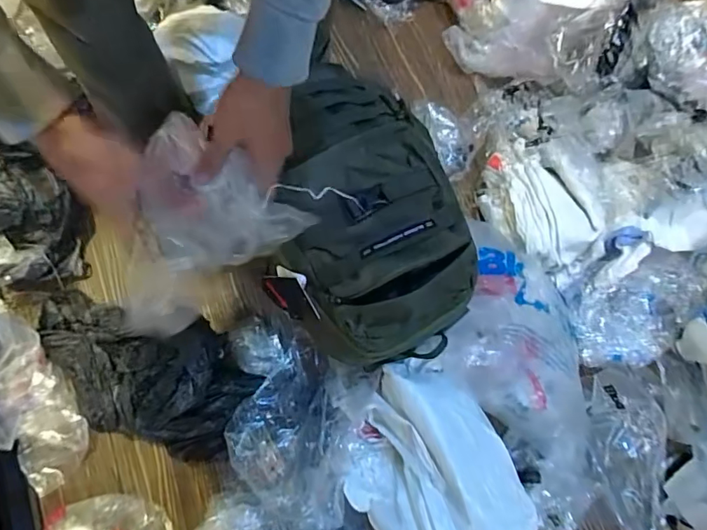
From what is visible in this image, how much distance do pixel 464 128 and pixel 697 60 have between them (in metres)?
0.40

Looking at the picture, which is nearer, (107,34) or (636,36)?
(107,34)

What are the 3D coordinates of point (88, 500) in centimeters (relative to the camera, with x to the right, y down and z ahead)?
(-39.3, 34.9, 68.8)

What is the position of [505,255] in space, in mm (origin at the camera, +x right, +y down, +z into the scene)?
(238, -14, 748)

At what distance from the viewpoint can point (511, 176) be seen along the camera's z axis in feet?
2.68

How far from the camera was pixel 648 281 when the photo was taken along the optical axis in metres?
0.73

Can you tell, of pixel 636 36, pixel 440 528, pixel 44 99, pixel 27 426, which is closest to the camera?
pixel 44 99

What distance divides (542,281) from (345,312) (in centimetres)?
37.3

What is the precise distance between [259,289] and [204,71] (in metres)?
0.36

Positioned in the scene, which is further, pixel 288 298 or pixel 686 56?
pixel 686 56

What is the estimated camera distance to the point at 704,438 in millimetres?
723

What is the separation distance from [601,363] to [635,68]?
507 millimetres

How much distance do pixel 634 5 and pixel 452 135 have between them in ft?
1.17

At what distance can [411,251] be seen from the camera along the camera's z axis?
0.55 m

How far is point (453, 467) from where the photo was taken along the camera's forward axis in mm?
604

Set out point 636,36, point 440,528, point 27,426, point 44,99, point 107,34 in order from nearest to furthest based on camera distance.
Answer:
1. point 44,99
2. point 107,34
3. point 440,528
4. point 27,426
5. point 636,36

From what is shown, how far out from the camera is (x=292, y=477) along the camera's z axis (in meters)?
0.62

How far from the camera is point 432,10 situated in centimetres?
103.2

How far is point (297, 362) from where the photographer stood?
2.427 feet

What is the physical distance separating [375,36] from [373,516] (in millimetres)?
901

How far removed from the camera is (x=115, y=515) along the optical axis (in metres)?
0.69

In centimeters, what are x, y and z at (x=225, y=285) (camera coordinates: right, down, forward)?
(-22.5, 3.6, 82.8)

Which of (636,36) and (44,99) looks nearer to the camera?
(44,99)
